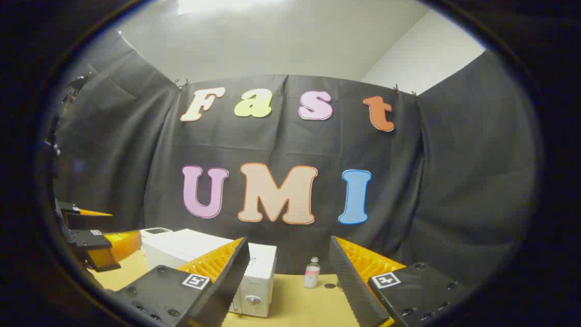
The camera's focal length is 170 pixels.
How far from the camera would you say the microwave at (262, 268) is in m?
about 0.372 m
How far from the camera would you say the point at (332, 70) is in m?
about 1.865 m
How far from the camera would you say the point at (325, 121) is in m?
about 0.877 m
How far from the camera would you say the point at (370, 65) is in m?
about 1.643 m
